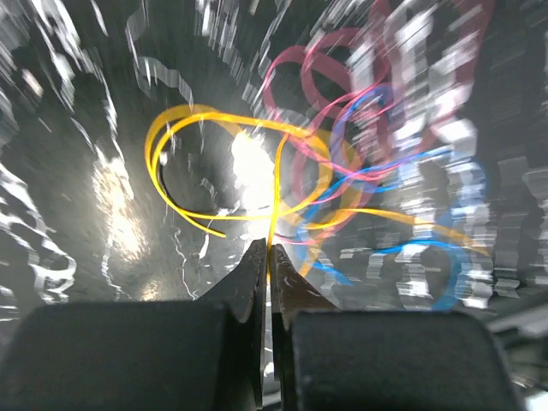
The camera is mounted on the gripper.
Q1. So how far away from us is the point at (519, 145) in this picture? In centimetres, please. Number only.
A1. 29.6

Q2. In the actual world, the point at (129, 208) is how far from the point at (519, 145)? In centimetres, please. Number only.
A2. 33.3

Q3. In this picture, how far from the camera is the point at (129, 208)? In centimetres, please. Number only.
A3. 23.8

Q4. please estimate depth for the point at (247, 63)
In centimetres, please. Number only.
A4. 23.5

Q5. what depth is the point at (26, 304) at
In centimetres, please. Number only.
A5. 23.7

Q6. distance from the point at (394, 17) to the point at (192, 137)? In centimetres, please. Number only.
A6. 17.7

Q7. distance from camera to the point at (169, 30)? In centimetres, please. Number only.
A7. 22.1

